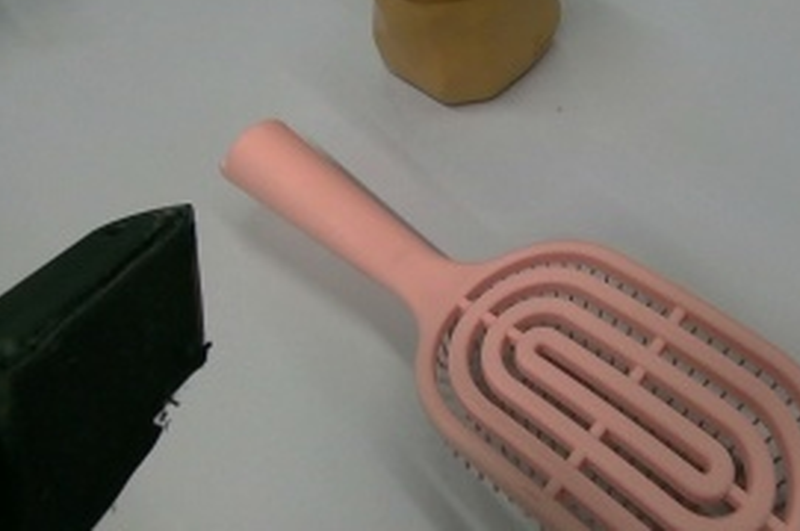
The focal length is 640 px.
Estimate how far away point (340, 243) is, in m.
0.214
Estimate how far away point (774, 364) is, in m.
0.162
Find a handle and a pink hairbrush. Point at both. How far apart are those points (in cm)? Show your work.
Handle: at (276, 169), depth ≈ 23.0 cm
Pink hairbrush: at (630, 411), depth ≈ 16.6 cm
Difference across the image ≈ 12.6 cm
Depth difference = 23.0 - 16.6 = 6.4 cm
Distance = sqrt(difference across the image^2 + depth difference^2) = sqrt(12.6^2 + 6.4^2) = 14.1 cm
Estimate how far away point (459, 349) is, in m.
0.182
